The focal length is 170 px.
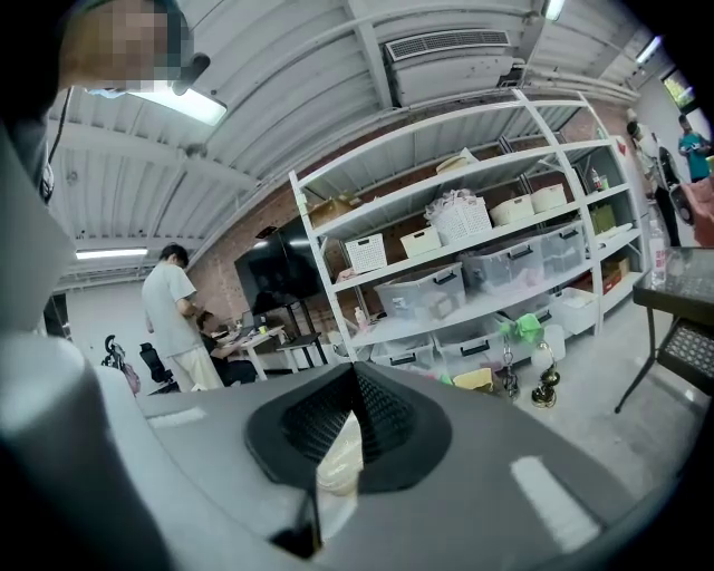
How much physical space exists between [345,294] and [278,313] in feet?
3.229

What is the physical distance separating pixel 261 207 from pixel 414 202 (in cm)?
194.3

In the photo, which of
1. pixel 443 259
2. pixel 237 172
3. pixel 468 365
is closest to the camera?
pixel 468 365

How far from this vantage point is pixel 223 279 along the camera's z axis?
7.803ft

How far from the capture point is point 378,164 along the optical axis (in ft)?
3.945

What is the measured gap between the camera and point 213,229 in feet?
8.009

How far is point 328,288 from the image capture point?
1157 millimetres

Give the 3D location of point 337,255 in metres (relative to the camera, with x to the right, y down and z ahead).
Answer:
(-0.169, -0.279, 1.752)

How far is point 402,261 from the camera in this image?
971 millimetres

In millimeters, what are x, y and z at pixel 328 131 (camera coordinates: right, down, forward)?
(-301, -1829, 1620)

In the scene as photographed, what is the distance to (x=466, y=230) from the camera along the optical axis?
834mm

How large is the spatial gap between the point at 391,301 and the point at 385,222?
740 mm

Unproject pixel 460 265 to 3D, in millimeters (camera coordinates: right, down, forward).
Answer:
(670, -103, 954)

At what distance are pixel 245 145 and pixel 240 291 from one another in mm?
1956

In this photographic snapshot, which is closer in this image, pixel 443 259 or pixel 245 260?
pixel 443 259

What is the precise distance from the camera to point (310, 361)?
1.699 meters

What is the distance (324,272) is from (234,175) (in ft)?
5.901

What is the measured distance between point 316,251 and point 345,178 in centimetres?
68.5

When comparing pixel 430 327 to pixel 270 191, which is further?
pixel 270 191

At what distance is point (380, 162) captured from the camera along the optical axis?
1.173 metres

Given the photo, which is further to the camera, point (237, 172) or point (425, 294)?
point (237, 172)

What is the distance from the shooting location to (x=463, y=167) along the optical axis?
778 mm

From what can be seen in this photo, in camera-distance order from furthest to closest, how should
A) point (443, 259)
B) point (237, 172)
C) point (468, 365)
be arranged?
1. point (237, 172)
2. point (443, 259)
3. point (468, 365)
